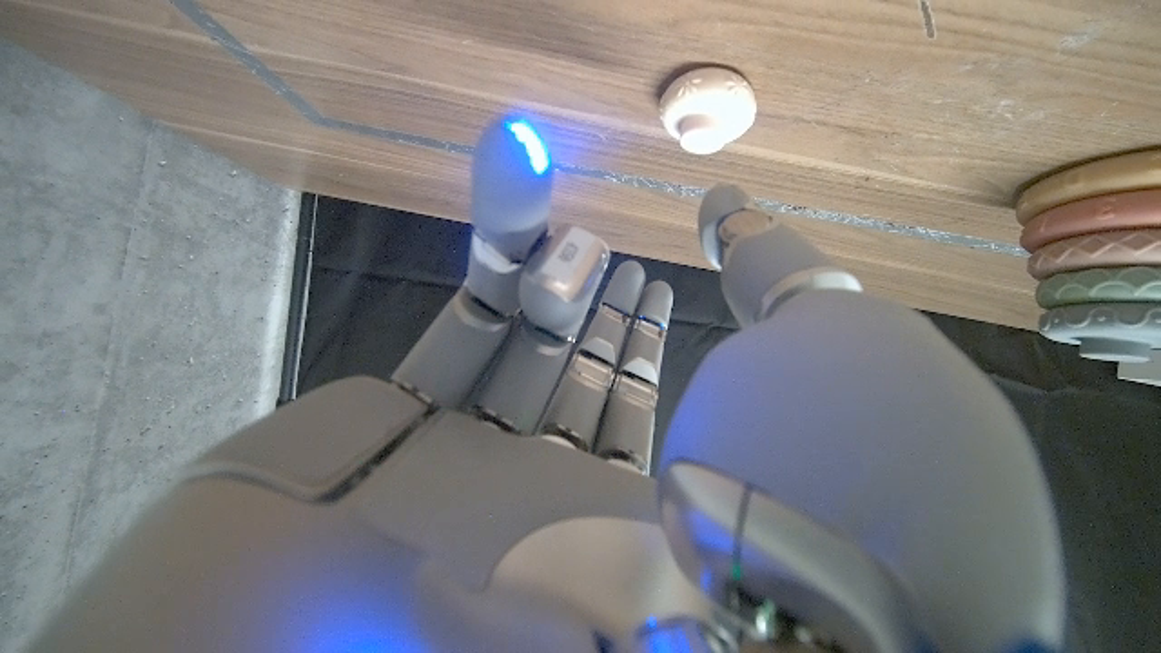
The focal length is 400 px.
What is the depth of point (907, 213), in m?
0.316
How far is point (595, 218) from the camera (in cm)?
46.4
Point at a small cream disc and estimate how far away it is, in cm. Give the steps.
Location: (708, 107)
Endpoints: (680, 76), (736, 138)
Span in the image = √((736 − 680)² + (138 − 76)²) = 84 px
True span ≈ 4.3 cm
Depth = focal length × true span / span in the image = 400 × 4.3 / 84 = 20.5 cm
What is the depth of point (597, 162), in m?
0.323
